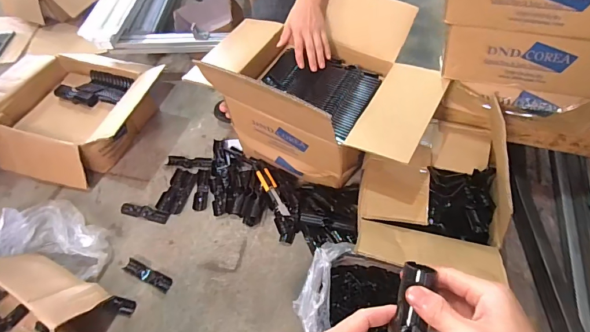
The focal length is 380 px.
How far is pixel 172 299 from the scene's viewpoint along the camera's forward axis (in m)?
0.875

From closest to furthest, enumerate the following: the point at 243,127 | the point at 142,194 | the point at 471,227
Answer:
the point at 471,227, the point at 243,127, the point at 142,194

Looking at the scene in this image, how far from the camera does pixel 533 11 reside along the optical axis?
0.620 metres

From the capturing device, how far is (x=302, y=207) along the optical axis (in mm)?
968

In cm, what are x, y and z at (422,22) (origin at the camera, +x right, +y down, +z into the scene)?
(44.5, -49.8, 131.0)

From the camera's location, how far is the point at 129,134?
3.742ft

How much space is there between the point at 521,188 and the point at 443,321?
0.713 m

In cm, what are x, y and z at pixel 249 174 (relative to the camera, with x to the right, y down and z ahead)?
(-12.0, 2.3, 103.2)

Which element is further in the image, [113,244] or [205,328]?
[113,244]

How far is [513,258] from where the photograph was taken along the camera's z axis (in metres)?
0.855

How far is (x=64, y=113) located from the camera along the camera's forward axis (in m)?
1.168

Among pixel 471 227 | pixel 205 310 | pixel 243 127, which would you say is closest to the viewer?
pixel 471 227

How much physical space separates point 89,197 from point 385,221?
0.795m

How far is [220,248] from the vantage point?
3.082 ft

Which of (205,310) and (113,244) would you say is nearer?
(205,310)

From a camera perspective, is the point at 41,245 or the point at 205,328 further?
the point at 41,245

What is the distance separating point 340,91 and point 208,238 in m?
0.477

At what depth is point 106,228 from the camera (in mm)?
992

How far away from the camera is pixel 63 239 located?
92.7 centimetres

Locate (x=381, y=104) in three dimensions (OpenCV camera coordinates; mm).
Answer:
(186, -133, 811)

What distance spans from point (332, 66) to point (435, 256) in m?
0.503

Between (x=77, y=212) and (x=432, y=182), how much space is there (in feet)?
2.879

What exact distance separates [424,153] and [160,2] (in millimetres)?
1058
